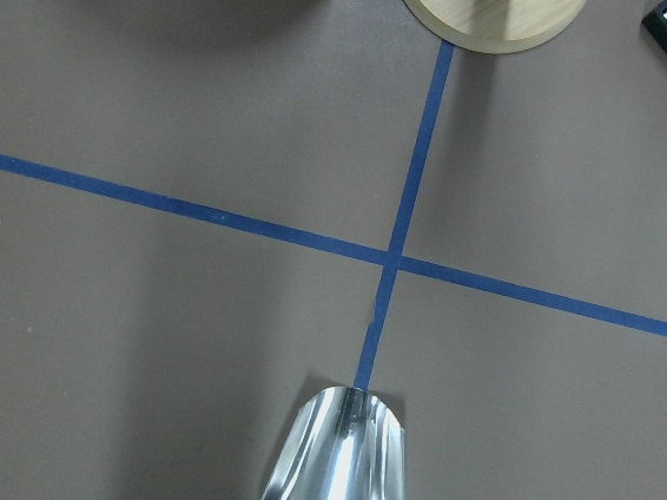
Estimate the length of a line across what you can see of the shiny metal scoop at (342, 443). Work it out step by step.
True size ≈ 7.7 cm
Edge pixels: (284, 443), (403, 443)
Size in the image = 403 - 284 = 119 px
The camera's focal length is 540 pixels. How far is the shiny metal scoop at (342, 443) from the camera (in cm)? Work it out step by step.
Distance from the camera = focal length · true size / size in the image = 540 · 7.7 / 119 = 34.9 cm
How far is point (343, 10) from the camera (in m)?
0.378
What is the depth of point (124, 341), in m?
0.358
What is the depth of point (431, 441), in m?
0.372
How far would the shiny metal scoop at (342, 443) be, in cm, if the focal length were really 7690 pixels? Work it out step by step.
Distance from the camera = focal length · true size / size in the image = 7690 · 7.7 / 119 = 497.6 cm
